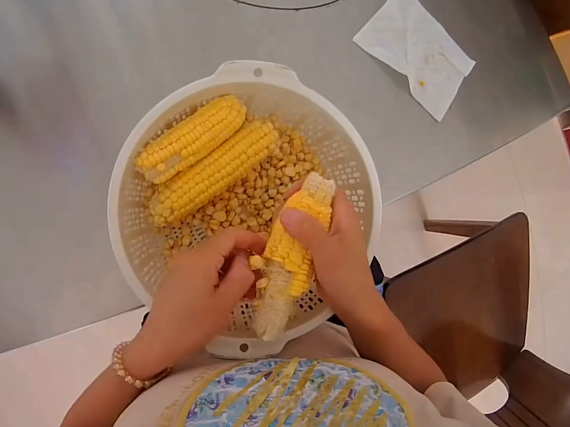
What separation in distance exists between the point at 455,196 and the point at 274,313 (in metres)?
1.033

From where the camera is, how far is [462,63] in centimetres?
45.1

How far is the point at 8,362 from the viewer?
872mm

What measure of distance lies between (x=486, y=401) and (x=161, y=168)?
2.709 feet

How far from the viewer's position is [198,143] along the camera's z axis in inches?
11.95

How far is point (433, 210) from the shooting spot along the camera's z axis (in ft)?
3.628

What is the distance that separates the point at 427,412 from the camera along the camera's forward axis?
0.215m

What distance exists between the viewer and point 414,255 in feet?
3.648

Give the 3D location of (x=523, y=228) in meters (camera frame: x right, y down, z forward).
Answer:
(0.568, 0.036, 0.697)

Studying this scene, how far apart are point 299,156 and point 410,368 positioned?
249 millimetres

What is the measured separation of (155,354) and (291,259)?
0.423ft

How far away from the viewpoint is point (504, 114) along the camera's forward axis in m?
1.575

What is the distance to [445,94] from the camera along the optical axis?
441 millimetres

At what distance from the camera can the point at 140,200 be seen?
1.106 ft

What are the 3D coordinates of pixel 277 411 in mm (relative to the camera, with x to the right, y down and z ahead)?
(-1, 131, 208)

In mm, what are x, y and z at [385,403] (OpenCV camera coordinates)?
(77, 135, 221)

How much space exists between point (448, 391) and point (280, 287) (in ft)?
0.629
